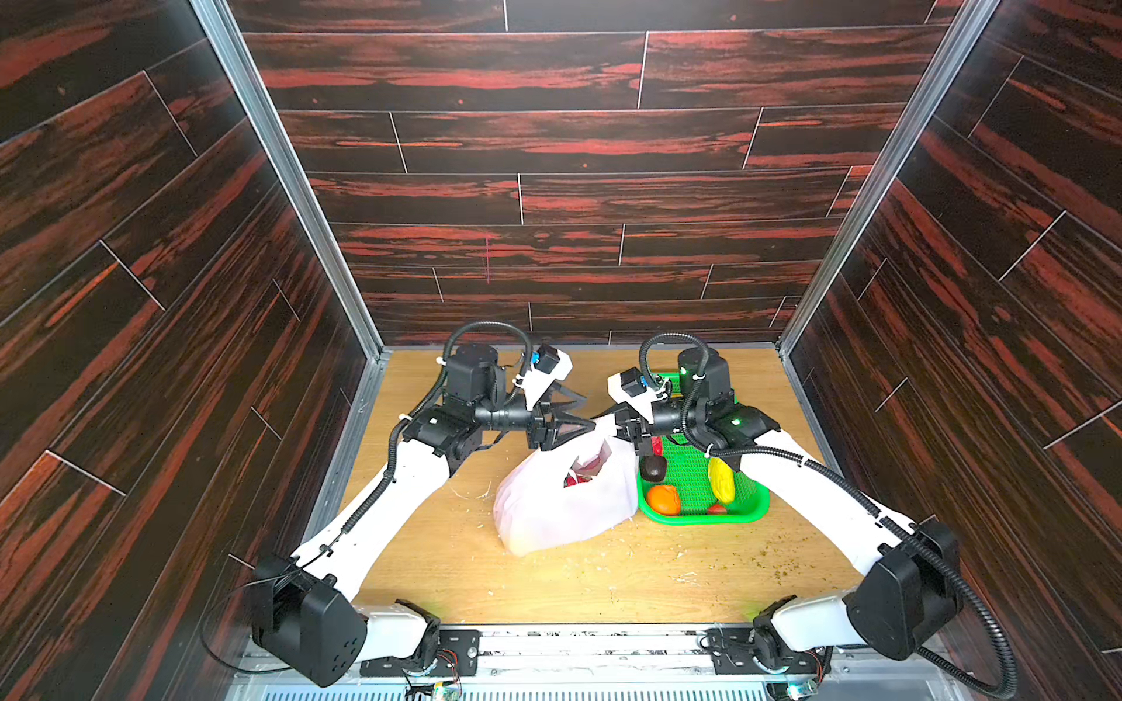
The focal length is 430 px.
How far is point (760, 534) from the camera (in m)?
0.887
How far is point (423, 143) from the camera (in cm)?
81.8
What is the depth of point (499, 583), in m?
0.833
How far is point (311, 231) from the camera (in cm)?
94.2
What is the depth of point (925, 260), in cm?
77.4
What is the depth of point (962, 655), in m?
0.728
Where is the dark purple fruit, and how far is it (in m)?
(653, 468), 0.925 m
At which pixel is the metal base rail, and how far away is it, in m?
(515, 665), 0.740 m
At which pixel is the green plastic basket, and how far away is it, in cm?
(696, 488), 94.0 cm
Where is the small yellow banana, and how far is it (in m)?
(723, 488), 0.897 m
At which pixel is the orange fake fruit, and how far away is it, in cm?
(664, 499), 86.7 cm
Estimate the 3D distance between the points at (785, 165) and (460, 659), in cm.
111.5
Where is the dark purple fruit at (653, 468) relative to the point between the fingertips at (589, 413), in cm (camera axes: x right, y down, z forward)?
15.5, 13.4, 25.3
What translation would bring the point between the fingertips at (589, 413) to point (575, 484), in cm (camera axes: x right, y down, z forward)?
-2.2, 11.4, 1.1
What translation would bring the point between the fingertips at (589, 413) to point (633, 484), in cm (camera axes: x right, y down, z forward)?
8.2, 12.9, 7.7
